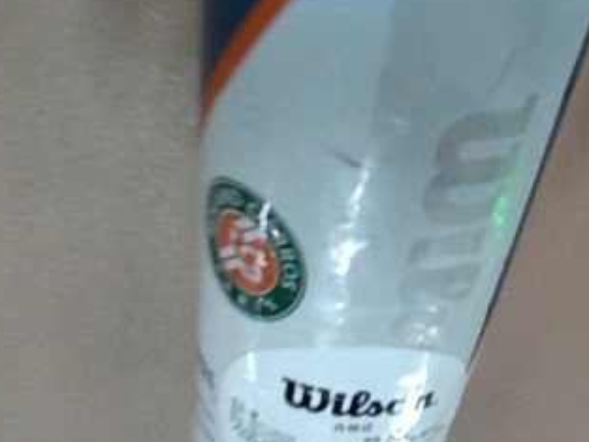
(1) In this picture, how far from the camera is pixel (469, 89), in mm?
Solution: ~116 mm
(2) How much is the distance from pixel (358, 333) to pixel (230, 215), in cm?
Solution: ~3.5 cm
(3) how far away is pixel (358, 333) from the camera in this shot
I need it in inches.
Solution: ~5.8 in
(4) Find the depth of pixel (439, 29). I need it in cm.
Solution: ~11.0 cm
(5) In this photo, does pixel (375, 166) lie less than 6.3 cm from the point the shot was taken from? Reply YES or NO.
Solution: NO
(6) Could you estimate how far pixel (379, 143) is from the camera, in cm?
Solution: ~12.2 cm
